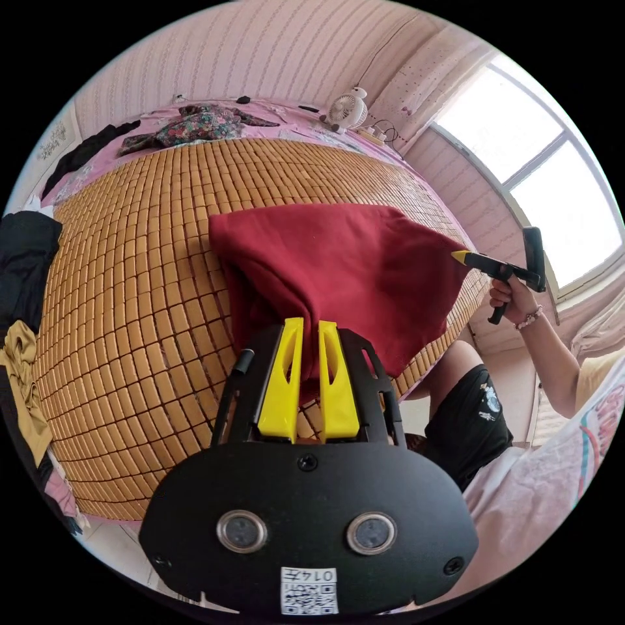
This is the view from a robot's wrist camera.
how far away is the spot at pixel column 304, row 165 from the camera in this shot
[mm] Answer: 455 mm
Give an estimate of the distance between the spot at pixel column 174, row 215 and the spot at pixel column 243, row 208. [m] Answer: 0.145 m
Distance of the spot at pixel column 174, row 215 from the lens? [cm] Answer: 26.4 cm
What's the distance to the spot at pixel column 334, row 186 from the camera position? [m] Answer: 0.459 m
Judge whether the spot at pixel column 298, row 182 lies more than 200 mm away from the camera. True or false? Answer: True
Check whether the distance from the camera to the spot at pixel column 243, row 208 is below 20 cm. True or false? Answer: False
